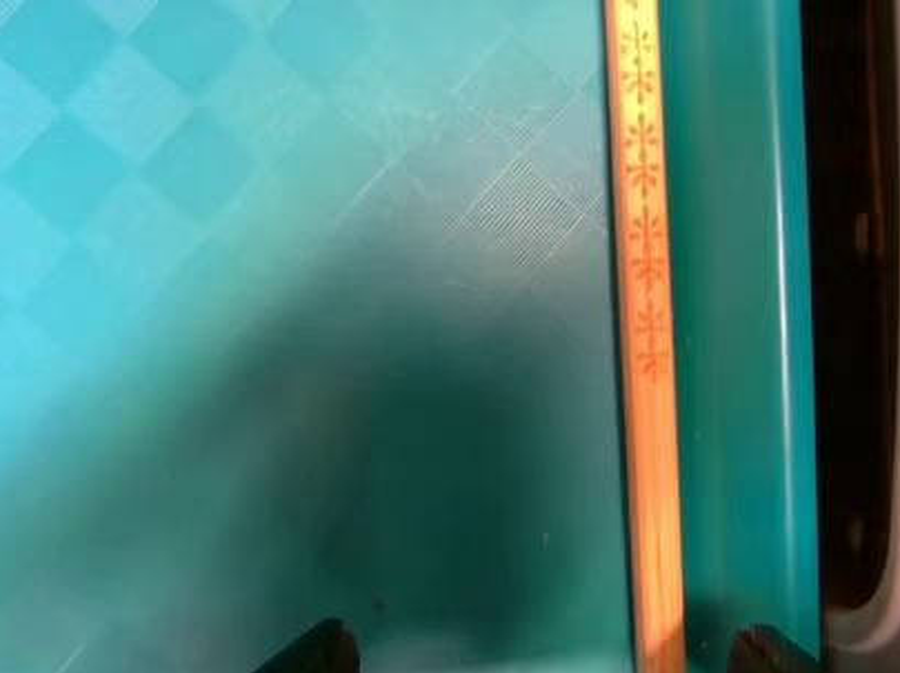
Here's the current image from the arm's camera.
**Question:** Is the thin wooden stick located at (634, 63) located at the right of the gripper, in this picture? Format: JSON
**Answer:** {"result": true}

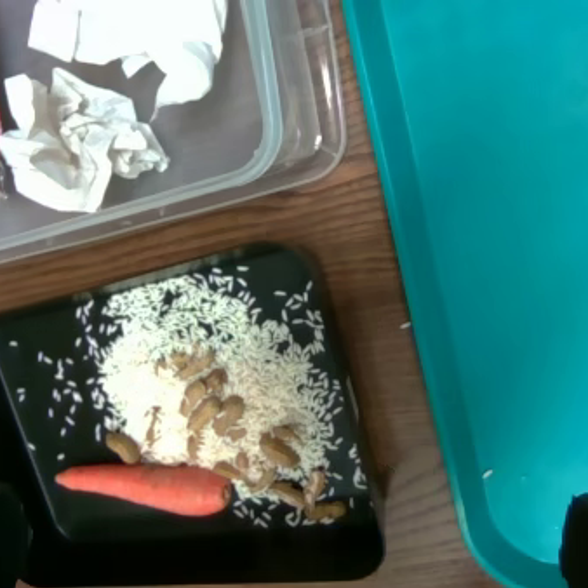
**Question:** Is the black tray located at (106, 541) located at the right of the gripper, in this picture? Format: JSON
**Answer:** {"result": false}

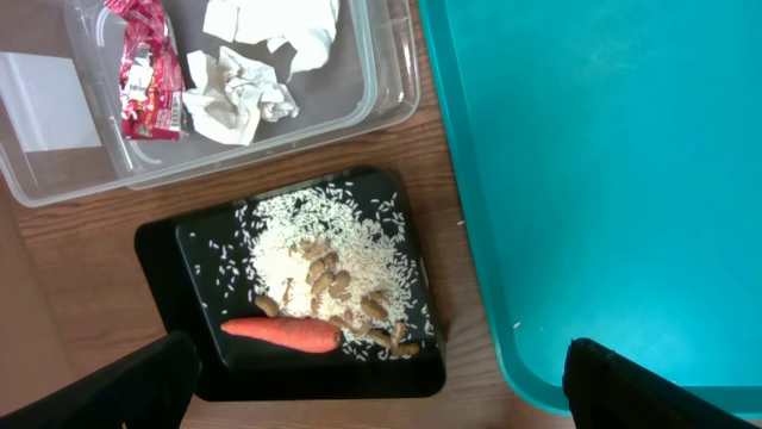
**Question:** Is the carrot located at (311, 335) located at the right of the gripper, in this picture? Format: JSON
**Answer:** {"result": false}

